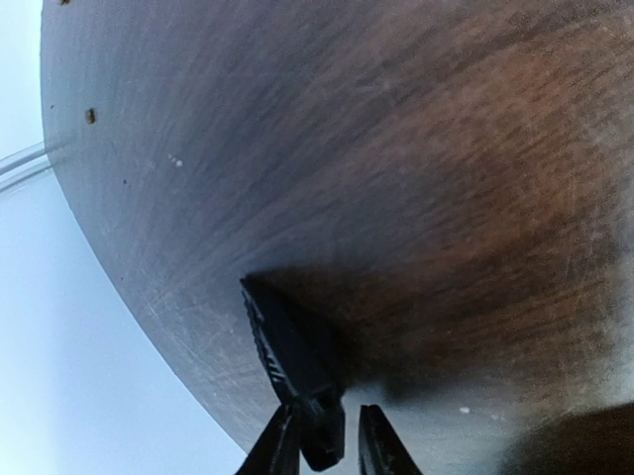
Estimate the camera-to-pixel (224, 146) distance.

about 8.0 centimeters

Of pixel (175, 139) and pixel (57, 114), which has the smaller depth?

pixel (175, 139)

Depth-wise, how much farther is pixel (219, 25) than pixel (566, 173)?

about 2.2 centimeters

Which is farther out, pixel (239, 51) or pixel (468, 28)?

pixel (239, 51)

